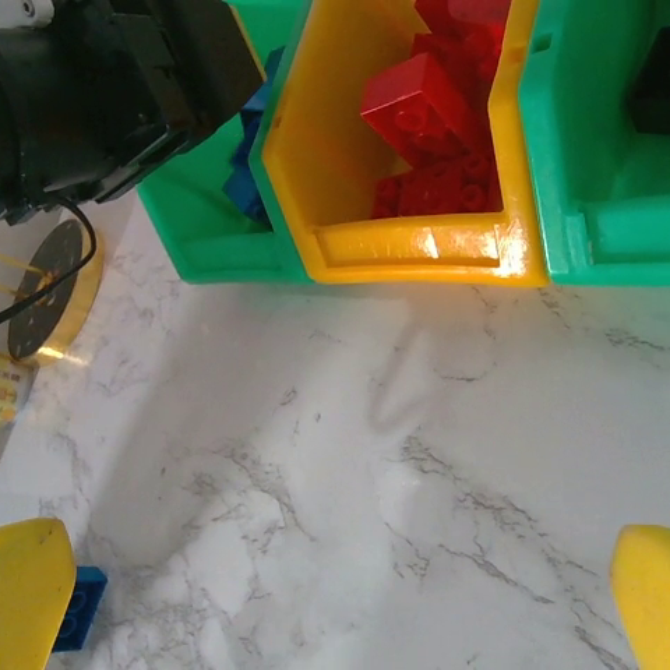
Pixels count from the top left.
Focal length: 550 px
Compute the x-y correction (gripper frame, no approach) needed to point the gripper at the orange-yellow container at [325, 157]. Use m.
0.009 to the left, then 0.042 up
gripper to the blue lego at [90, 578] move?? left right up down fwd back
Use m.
0.163 to the left, then 0.214 down, then 0.184 forward
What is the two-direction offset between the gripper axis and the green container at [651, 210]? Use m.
0.090 to the right, then 0.039 up
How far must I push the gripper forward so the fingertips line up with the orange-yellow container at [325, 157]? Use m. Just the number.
0.206
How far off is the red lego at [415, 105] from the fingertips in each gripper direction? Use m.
0.029 to the right, then 0.065 up, then 0.177 forward
